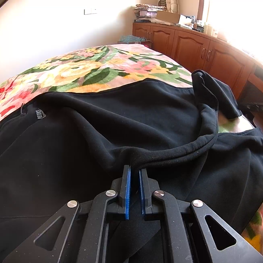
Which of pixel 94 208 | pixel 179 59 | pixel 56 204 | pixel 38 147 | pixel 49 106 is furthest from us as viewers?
pixel 179 59

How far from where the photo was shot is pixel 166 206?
0.06 metres

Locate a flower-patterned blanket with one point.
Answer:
[87, 67]

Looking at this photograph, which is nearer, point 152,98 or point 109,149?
point 109,149

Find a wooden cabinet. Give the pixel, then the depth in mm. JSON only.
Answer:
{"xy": [192, 46], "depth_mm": 790}

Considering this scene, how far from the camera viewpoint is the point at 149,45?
1.17 metres

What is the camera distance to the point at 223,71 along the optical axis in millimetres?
655

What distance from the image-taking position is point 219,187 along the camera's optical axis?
0.14 metres

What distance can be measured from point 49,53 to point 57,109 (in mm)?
1483

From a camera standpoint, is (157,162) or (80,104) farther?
(80,104)

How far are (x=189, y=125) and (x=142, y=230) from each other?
0.17m

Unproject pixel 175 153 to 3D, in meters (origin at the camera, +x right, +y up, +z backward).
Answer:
(0.048, -0.024, -0.131)

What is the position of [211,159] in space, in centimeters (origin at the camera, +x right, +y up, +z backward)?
(12.2, -4.1, -15.9)

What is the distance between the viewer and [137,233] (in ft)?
0.31

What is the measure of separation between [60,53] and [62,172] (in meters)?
1.62

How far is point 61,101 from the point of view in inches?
8.90

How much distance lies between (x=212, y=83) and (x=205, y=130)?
14.8cm

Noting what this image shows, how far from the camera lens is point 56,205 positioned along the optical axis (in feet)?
0.38

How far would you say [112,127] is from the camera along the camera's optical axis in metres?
0.18
